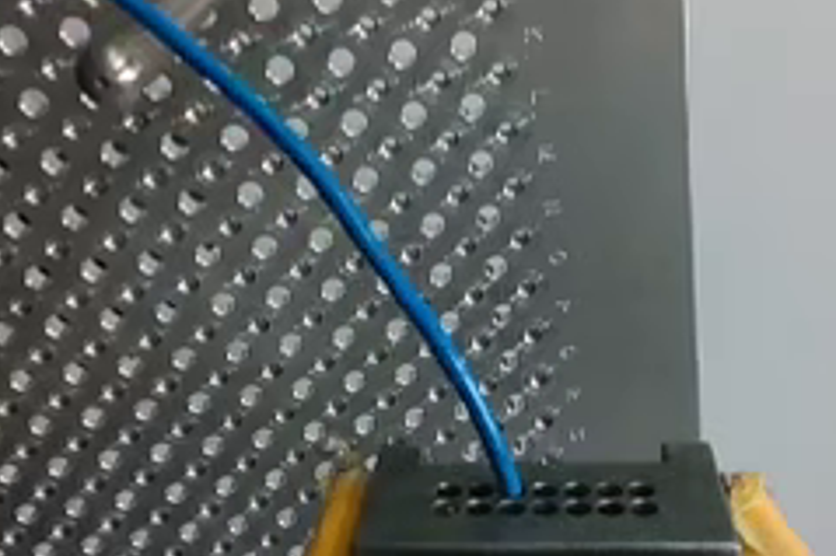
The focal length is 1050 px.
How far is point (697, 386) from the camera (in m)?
0.418
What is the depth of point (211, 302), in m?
0.384
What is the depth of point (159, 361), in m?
0.395
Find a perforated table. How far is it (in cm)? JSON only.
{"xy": [40, 438], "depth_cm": 40.8}
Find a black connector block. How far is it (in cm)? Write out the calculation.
Location: (550, 526)
Edges: (358, 529), (732, 529)
Size in the image = 732 - 358 = 374 px
Physical size ≈ 4.0 cm
Distance = focal length × physical size / size in the image = 1050 × 4.0 / 374 = 11.2 cm
